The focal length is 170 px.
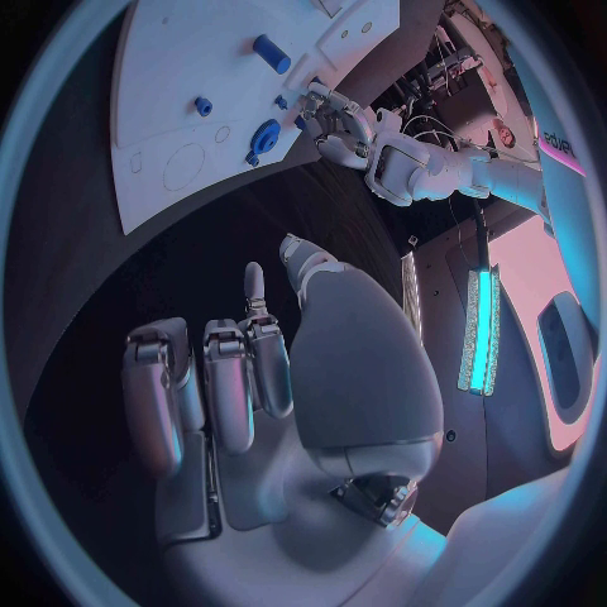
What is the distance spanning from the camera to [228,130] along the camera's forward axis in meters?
0.177

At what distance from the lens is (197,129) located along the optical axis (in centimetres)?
13.6

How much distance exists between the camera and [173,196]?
0.185 metres

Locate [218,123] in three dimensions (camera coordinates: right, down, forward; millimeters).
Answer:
(-99, -178, 152)

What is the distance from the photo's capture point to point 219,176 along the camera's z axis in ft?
0.808

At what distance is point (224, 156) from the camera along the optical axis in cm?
21.5

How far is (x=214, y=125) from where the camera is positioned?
0.495 ft

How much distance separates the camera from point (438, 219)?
2173mm

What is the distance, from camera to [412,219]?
92.12 inches

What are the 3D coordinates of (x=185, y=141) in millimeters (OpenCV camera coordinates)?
(-128, -147, 134)

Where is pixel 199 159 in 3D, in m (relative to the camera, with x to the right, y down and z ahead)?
(-0.134, -0.155, 0.177)

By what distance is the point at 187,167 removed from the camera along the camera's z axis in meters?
0.169
